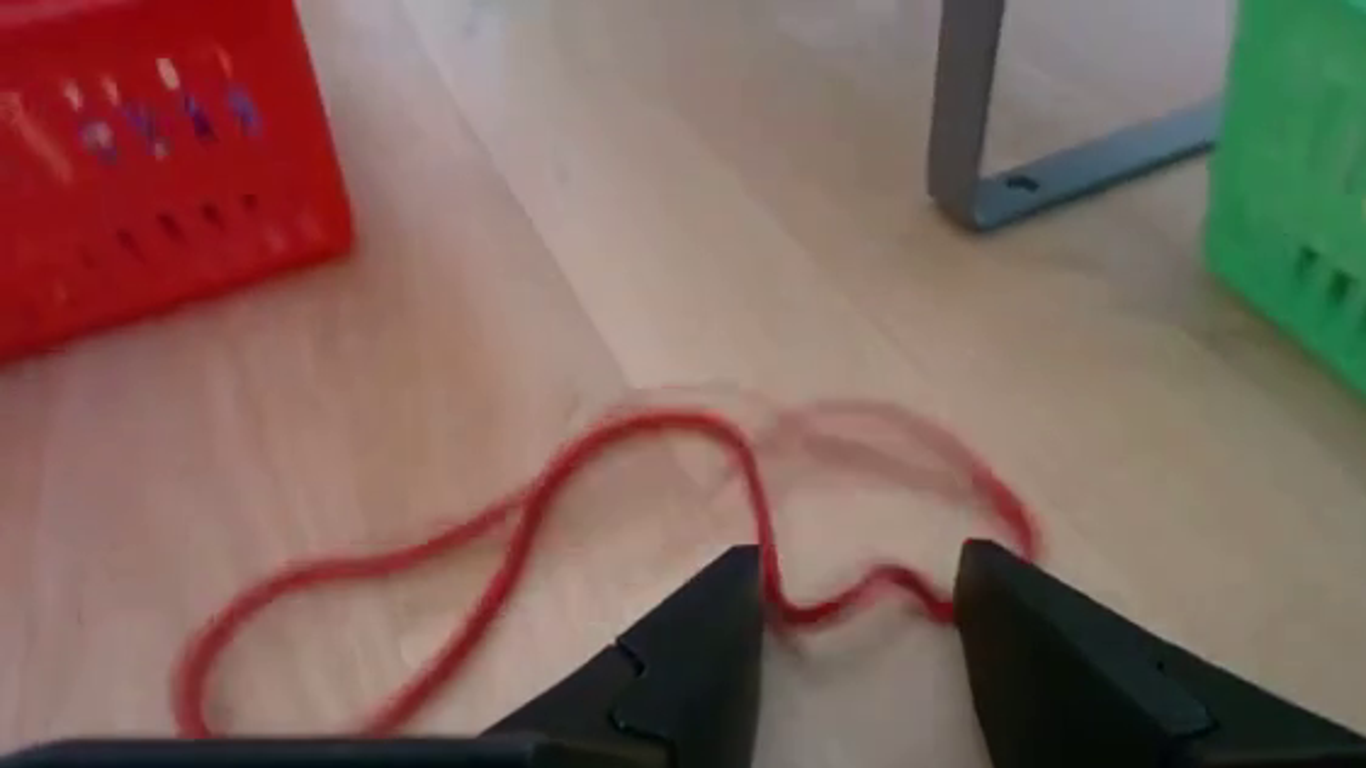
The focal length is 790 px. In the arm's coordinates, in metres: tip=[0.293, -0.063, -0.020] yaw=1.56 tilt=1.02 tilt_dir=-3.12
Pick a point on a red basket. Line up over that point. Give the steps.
Red basket: at (147, 147)
Spot straight below the gripper: (857, 573)
Gap right in the picture: about -0.119 m
Gap up in the picture: about 0.069 m
Picture right, in the arm's axes = (cos(yaw), sin(yaw)) = (cos(1.56), sin(1.56)) = (0.011, 1.000)
Picture up, in the arm's axes = (-sin(yaw), cos(yaw)) = (-1.000, 0.011)
Move = gap right * picture right + gap up * picture up = -0.119 * (0.011, 1.000) + 0.069 * (-1.000, 0.011) = (-0.070, -0.118) m
Target = tip + move = (0.293, -0.063) + (-0.070, -0.118) = (0.223, -0.181) m
Length of the move = sqrt((-0.070)^2 + (-0.118)^2) = 0.137 m
Lined up already (within 0.02 m)? 0.137 >= 0.02, so no
